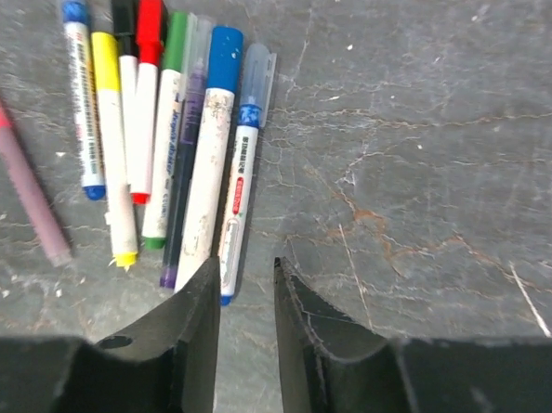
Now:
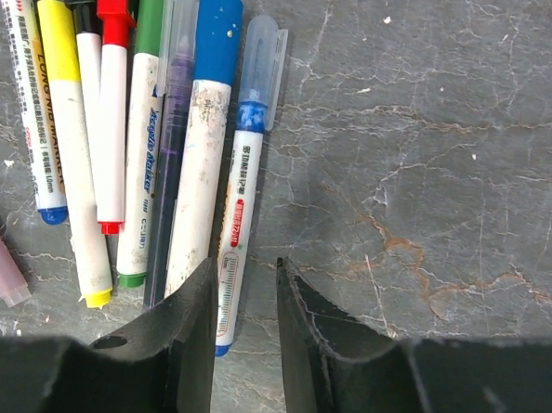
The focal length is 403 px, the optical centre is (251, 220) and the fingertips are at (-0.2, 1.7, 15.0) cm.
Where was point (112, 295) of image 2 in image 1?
[137, 259]
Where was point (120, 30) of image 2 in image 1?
[153, 53]
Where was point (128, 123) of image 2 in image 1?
[156, 121]
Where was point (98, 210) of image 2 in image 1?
[130, 187]
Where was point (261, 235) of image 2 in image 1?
[257, 209]
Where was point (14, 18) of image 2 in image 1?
[74, 45]
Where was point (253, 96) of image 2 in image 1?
[250, 101]
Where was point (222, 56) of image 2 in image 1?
[228, 71]
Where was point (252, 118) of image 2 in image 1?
[249, 116]
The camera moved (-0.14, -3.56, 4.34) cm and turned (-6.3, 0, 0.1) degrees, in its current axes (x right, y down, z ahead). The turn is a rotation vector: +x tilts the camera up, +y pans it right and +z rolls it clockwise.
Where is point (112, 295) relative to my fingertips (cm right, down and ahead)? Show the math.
In image 1: (137, 259)
Lens distortion: small
With the camera's turn undone = (137, 259) rotated by (6.3, 0, -0.1) degrees = (138, 215)
Parallax in y = 215 − 295 = -80 px
Pixels from centre = 215 − 220 = -5 px
Depth = (focal length × move down − pixels from centre × move ahead) / parallax = (403 × (-3.56) − (-5) × 4.34) / (-80) = (-1434.68 − (-21.7)) / (-80) = -1412.98 / (-80) = 17.7 cm
Right of the camera = (x − centre x) × depth / focal length = (112 − 251) × 17.7 / 403 = -6.1 cm
Down from the camera = (y − centre y) × depth / focal length = (295 − 220) × 17.7 / 403 = 3.3 cm
From the fingertips = (right, down, depth) − fingertips = (-6.1, 3.3, 17.7) − (-0.2, 1.7, 15.0) = (-5.9, 1.6, 2.7) cm
Would closing now pinch that exact spot? no
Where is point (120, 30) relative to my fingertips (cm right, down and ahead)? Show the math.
In image 1: (153, 53)
Lens distortion: small
With the camera's turn undone = (153, 53) rotated by (6.3, 0, -0.1) degrees = (147, -1)
Parallax in y = -1 − 30 = -31 px
Pixels from centre = -1 − 220 = -221 px
Depth = (focal length × move down − pixels from centre × move ahead) / parallax = (403 × (-3.56) − (-221) × 4.34) / (-31) = (-1434.68 − (-959.14)) / (-31) = -475.54 / (-31) = 15.3 cm
Right of the camera = (x − centre x) × depth / focal length = (120 − 251) × 15.3 / 403 = -5.0 cm
Down from the camera = (y − centre y) × depth / focal length = (30 − 220) × 15.3 / 403 = -7.2 cm
From the fingertips = (right, down, depth) − fingertips = (-5.0, -7.2, 15.3) − (-0.2, 1.7, 15.0) = (-4.8, -8.9, 0.3) cm
Would closing now pinch that exact spot? no
